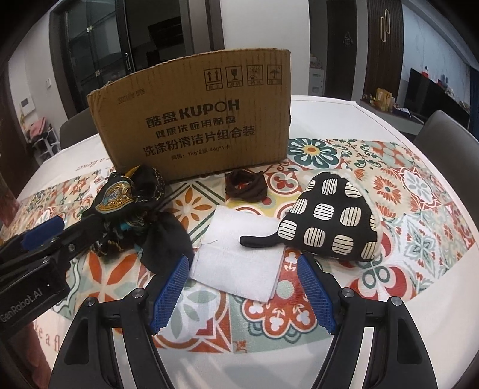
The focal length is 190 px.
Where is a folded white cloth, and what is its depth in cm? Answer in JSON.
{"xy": [239, 257], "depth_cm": 15.6}
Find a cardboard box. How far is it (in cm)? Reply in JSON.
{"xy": [197, 123], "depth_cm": 18.2}
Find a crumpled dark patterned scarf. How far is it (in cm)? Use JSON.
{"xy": [131, 206], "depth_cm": 14.4}
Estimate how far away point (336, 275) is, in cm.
13.9
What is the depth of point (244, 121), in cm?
19.1
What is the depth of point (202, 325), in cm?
12.1
